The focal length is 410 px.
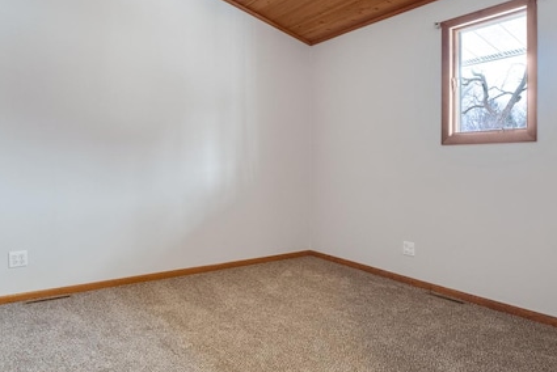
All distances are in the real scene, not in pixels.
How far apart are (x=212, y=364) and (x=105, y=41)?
2586 millimetres

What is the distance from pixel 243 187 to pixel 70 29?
1998mm

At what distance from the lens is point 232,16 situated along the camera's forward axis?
3895 mm

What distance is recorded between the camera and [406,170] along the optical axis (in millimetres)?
3488

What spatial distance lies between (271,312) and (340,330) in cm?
51

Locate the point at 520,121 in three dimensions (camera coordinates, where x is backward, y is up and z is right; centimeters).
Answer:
(-277, 44, 161)

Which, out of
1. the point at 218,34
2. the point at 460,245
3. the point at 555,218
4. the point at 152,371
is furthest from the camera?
the point at 218,34

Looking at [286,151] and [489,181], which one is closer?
[489,181]

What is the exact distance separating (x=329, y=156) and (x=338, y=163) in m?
0.15

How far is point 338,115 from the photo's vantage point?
411 centimetres

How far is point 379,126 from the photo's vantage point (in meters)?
3.70

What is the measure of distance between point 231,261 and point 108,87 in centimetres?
192

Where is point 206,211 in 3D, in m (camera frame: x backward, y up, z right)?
(-3.80, -0.23, -0.67)

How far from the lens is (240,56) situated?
3.97m

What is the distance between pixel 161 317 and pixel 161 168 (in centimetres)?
134

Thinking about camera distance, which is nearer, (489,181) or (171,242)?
(489,181)

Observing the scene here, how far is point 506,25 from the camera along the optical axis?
285 centimetres

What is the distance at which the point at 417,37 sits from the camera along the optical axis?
334 cm

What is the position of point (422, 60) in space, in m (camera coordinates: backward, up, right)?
(-3.32, 1.01, 1.16)

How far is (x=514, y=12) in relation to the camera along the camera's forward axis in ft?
9.06

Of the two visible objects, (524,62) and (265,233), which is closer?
(524,62)

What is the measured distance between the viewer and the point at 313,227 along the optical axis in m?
4.49

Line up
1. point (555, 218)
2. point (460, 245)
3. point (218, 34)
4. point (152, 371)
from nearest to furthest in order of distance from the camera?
point (152, 371)
point (555, 218)
point (460, 245)
point (218, 34)
